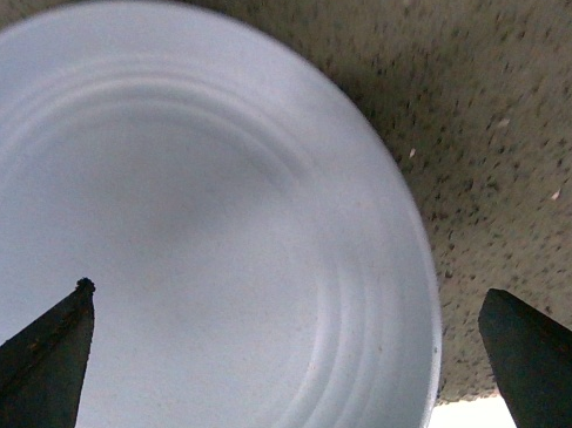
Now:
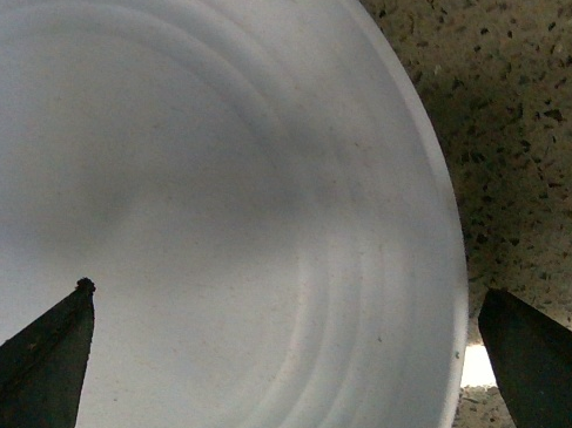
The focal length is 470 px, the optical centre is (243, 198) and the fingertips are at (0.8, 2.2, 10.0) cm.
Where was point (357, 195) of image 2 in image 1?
[359, 237]
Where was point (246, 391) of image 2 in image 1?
[277, 397]
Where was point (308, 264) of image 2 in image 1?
[324, 292]
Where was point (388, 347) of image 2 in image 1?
[387, 354]
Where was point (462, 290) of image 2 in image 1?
[435, 298]
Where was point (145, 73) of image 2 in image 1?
[195, 149]
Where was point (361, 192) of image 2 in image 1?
[361, 235]
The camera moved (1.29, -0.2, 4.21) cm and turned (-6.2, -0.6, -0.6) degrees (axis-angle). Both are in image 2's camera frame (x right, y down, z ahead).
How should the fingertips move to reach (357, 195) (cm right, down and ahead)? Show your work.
Match in image 1: (359, 237)
Lens distortion: small
Without the rotation = (359, 237) rotated by (6.2, 0.6, 0.6) degrees = (364, 187)
Shift in y = 187 - 195 = -8 px, too small to triangulate
Estimated depth ≈ 11.3 cm
Right of the camera = (x - centre x) * depth / focal length = (357 - 243) * 11.3 / 470 = 2.7 cm
Down from the camera = (y - centre y) * depth / focal length = (195 - 198) * 11.3 / 470 = -0.1 cm
From the fingertips = (right, down, depth) - fingertips = (2.7, -0.1, 11.3) - (0.8, 2.2, 10.0) = (1.9, -2.3, 1.3) cm
Between the fingers? no
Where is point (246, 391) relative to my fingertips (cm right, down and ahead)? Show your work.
Match in image 1: (277, 397)
Lens distortion: small
Without the rotation = (277, 397) rotated by (6.2, 0.6, 0.6) degrees = (279, 340)
Shift in y = 340 - 391 = -51 px
Pixels from centre = 340 - 198 = 142 px
Depth = (focal length * move down - pixels from centre * move ahead) / shift = (470 * (-0.2) - 142 * 4.21) / (-51) = (-94 - 597.82) / (-51) = -691.82 / (-51) = 13.6 cm
Right of the camera = (x - centre x) * depth / focal length = (246 - 243) * 13.6 / 470 = 0.1 cm
Down from the camera = (y - centre y) * depth / focal length = (391 - 198) * 13.6 / 470 = 5.6 cm
From the fingertips = (right, down, depth) - fingertips = (0.1, 5.6, 13.6) - (0.8, 2.2, 10.0) = (-0.7, 3.4, 3.6) cm
Between the fingers? no
